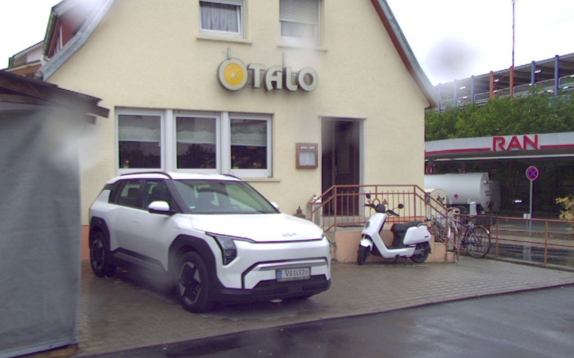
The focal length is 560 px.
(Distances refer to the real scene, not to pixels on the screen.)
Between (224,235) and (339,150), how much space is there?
321 inches

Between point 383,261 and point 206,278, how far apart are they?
5814 millimetres

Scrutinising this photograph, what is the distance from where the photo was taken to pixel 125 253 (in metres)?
7.67

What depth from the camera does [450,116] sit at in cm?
6198

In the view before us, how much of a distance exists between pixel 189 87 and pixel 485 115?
5107 cm

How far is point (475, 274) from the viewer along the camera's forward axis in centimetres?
993

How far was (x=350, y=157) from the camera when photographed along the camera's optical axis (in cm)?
1350

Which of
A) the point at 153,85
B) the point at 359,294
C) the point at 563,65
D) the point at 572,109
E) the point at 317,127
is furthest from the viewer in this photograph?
the point at 563,65

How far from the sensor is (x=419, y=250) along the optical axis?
11.2 meters

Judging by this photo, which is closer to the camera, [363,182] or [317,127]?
[363,182]

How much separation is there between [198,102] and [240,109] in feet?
2.93

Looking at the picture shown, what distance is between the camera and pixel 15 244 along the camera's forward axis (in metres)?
4.04

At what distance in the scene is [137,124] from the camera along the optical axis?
426 inches

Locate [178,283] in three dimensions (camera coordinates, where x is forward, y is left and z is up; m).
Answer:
(6.54, 1.30, -1.21)

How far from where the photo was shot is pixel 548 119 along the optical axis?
52042 mm

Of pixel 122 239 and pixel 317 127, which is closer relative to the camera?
pixel 122 239

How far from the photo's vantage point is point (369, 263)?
11111mm

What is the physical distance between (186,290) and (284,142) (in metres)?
5.91

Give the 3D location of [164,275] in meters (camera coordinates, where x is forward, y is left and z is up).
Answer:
(6.84, 1.53, -1.17)

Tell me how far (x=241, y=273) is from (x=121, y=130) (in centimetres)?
571

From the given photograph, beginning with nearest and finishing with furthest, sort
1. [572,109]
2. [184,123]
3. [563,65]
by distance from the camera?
[184,123] < [572,109] < [563,65]

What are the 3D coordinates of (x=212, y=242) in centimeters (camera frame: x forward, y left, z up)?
(599, 81, -66)
